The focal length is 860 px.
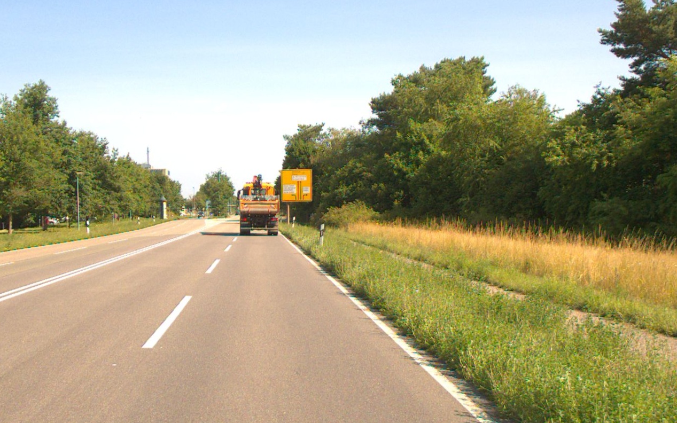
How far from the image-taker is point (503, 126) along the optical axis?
60.5 metres

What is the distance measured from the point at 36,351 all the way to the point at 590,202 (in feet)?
139

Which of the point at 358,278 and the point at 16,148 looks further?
the point at 16,148

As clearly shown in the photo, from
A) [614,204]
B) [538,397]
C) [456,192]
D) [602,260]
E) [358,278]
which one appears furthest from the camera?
[456,192]

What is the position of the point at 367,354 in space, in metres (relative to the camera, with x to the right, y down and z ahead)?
(0.32, 1.48, 9.43)

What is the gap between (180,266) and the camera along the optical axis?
23.3 meters

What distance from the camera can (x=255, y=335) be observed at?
10.7 m

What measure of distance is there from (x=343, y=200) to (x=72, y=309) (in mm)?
66936

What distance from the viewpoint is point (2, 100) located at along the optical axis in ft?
232

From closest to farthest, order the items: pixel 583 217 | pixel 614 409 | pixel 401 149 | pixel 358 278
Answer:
pixel 614 409 < pixel 358 278 < pixel 583 217 < pixel 401 149

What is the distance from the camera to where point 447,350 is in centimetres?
928

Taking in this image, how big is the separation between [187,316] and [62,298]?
332 centimetres

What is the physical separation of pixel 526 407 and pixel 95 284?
12489mm

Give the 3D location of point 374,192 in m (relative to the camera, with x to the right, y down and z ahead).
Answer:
(3.10, -1.62, 74.74)

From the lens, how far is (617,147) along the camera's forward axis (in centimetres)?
4461

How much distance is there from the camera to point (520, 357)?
7314 mm

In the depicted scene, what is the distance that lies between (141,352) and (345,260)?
11.6m

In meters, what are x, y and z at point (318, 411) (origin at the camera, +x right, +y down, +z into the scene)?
(-0.16, 1.48, 6.71)

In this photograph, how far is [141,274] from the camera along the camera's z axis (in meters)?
20.0

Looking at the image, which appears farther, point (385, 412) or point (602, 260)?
point (602, 260)

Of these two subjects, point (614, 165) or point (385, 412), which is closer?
point (385, 412)

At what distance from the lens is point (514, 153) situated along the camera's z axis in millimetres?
60612

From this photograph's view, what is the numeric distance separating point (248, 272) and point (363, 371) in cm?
1326
